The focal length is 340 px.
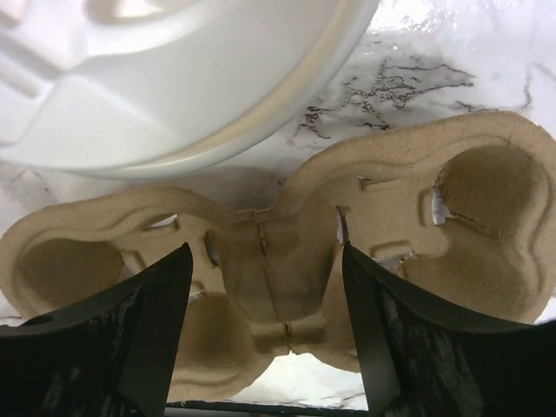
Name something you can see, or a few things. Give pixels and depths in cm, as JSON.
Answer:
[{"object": "lid", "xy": [174, 69], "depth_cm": 4.5}, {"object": "cup carrier", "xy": [478, 208], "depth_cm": 13.9}]

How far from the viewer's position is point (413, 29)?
13.2 centimetres

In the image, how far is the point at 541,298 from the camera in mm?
132

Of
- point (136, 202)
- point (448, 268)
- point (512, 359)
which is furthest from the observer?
point (448, 268)

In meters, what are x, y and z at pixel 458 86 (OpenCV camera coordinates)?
(0.074, -0.051, 0.140)

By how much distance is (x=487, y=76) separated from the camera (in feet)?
0.455

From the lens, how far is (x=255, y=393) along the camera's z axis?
0.724 ft

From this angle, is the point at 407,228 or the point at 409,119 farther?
the point at 407,228

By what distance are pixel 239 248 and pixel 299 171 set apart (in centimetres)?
3.9

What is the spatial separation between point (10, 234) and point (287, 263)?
0.329 feet

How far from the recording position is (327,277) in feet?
0.451

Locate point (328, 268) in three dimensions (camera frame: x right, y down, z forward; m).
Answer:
(0.019, 0.023, 0.137)

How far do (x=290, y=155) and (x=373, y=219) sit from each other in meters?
0.052

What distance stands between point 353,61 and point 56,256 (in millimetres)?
148

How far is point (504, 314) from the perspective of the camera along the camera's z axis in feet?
0.453

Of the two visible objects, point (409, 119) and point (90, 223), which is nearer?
point (90, 223)

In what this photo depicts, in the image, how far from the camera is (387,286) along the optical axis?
0.097 meters

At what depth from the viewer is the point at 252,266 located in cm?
12.8
